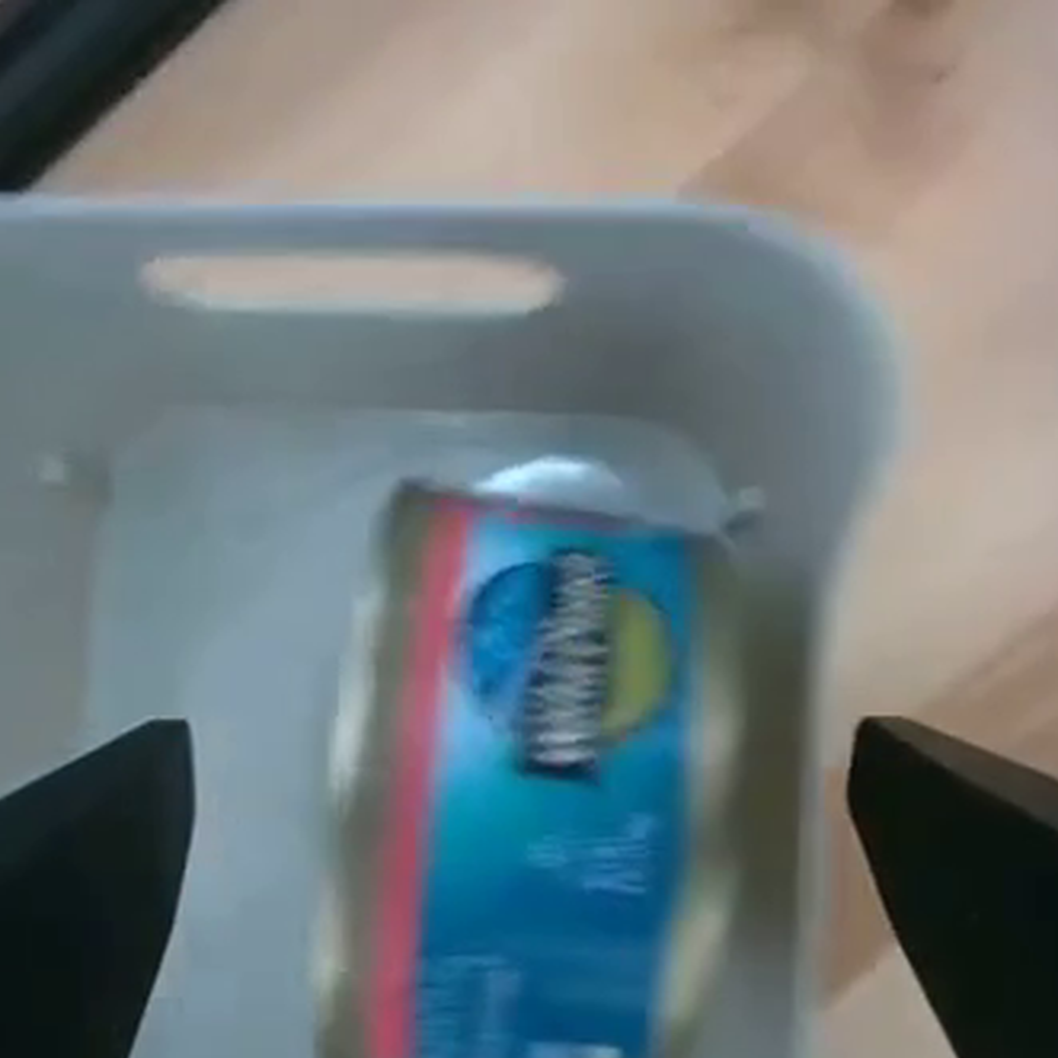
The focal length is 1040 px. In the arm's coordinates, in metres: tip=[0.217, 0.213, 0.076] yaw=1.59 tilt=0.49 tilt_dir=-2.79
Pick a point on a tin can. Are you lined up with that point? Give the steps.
Tin can: at (544, 707)
Where the gripper would land: (550, 761)
Error right in the picture ≈ -0.001 m
Error up in the picture ≈ 0.006 m
Picture right, in the arm's axes = (cos(yaw), sin(yaw)) = (cos(1.59), sin(1.59)) = (-0.019, 1.000)
Picture up, in the arm's axes = (-sin(yaw), cos(yaw)) = (-1.000, -0.019)
Move = error right · picture right + error up · picture up = -0.001 · (-0.019, 1.000) + 0.006 · (-1.000, -0.019) = (-0.006, -0.001) m
Target = tip + move = (0.217, 0.213) + (-0.006, -0.001) = (0.211, 0.212) m
Length of the move = √((-0.006)² + (-0.001)²) = 0.006 m
Lined up (within 0.02 m)? 0.006 < 0.02, so yes
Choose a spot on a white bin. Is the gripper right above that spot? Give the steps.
White bin: at (91, 461)
Where the gripper would land: (550, 761)
Error right in the picture ≈ -0.093 m
Error up in the picture ≈ 0.054 m
Picture right, in the arm's axes = (cos(yaw), sin(yaw)) = (cos(1.59), sin(1.59)) = (-0.019, 1.000)
Picture up, in the arm's axes = (-sin(yaw), cos(yaw)) = (-1.000, -0.019)
Move = error right · picture right + error up · picture up = -0.093 · (-0.019, 1.000) + 0.054 · (-1.000, -0.019) = (-0.052, -0.094) m
Target = tip + move = (0.217, 0.213) + (-0.052, -0.094) = (0.165, 0.119) m
Length of the move = √((-0.052)² + (-0.094)²) = 0.107 m
Lined up (within 0.02 m)? 0.107 ≥ 0.02, so no
